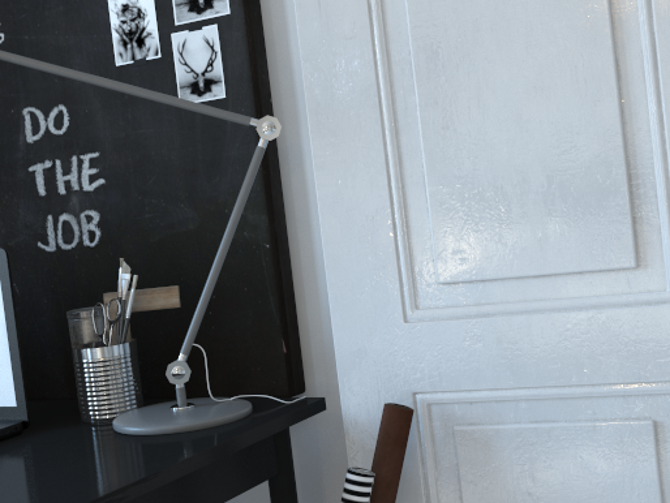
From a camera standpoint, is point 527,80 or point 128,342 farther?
point 128,342

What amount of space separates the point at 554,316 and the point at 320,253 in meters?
0.49

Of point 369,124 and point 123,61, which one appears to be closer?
point 369,124

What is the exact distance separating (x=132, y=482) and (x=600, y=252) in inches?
29.7

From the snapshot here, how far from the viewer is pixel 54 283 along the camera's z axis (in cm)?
230

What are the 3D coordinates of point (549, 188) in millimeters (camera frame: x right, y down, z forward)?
(320, -94, 1734)

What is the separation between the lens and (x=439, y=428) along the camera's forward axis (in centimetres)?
183

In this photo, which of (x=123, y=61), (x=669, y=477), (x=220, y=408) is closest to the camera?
(x=669, y=477)

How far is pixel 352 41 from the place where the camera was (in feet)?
5.95

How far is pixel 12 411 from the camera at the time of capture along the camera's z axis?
1.94 metres

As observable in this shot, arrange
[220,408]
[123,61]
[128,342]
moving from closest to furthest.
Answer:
[220,408] < [128,342] < [123,61]

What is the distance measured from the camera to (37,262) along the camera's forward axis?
7.61ft

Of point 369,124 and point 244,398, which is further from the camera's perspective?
point 244,398

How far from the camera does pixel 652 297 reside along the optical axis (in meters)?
1.70

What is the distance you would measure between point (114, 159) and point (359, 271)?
0.62 metres

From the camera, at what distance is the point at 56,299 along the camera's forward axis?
2.30 meters

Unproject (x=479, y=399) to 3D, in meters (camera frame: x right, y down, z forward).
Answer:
(0.22, 0.23, 1.80)

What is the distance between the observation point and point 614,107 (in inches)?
66.6

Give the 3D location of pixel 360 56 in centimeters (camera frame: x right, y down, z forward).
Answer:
(4, -31, 181)

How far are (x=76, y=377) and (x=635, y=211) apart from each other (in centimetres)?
102

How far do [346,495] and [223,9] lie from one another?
0.88 metres

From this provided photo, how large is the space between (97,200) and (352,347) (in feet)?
2.17

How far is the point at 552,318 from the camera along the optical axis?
1.75 meters
